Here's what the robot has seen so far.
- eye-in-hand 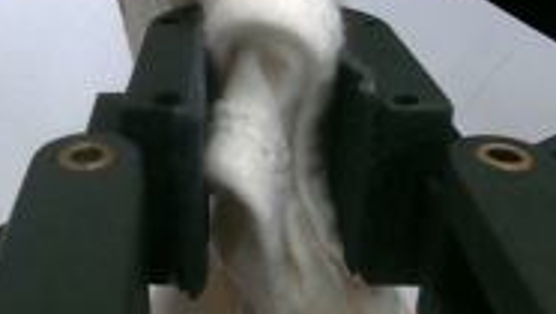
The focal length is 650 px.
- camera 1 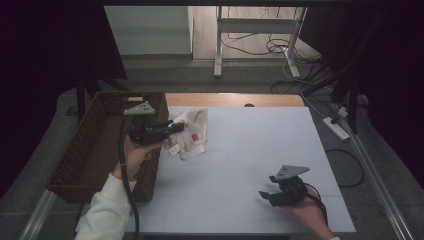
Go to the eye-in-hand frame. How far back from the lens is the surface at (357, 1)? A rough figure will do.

Around 53 centimeters.

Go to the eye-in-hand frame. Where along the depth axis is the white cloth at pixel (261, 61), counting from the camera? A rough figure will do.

The depth is 10 centimeters.

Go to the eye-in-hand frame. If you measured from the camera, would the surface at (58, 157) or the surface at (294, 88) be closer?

The surface at (58, 157) is nearer.

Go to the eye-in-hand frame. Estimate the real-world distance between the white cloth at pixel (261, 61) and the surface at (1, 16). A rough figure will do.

Looks like 35 centimeters.

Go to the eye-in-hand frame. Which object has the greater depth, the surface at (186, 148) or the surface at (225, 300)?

The surface at (225, 300) is further away.

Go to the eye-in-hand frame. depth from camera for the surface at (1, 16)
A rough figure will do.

Close to 39 centimeters.

